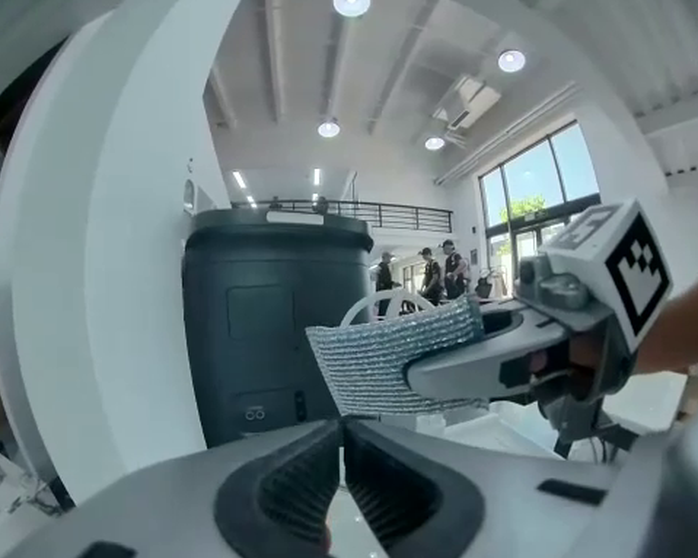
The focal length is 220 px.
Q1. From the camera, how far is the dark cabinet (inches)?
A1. Roughly 19.9 in.

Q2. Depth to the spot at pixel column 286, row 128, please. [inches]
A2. 205.6 in or so.

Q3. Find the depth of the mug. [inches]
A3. I don't see any mug in this image.

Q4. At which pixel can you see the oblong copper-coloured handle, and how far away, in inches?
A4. I can't find the oblong copper-coloured handle in this picture.

